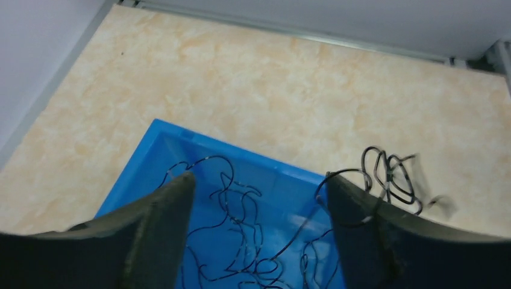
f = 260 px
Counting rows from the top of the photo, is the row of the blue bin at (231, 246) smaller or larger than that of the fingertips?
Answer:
Larger.
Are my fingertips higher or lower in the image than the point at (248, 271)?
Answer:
Higher.
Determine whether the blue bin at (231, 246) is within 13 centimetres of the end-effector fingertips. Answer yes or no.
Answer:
No.
